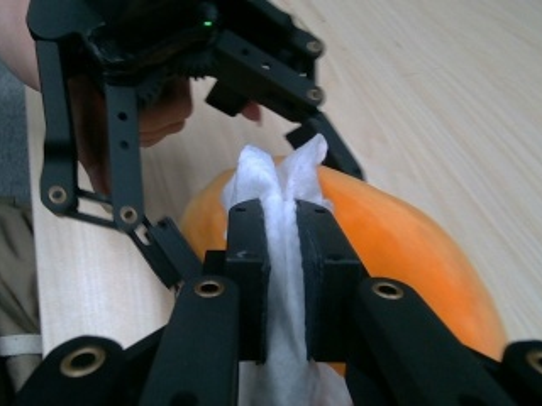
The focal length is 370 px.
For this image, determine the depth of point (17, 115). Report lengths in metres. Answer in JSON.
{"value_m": 1.096}
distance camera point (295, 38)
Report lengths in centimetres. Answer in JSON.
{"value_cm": 15.2}
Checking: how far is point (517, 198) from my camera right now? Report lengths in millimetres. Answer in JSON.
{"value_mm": 283}
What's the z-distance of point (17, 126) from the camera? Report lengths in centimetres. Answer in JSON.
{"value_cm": 107.4}
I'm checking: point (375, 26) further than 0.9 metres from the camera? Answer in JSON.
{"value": false}
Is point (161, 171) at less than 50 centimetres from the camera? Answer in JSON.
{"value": true}
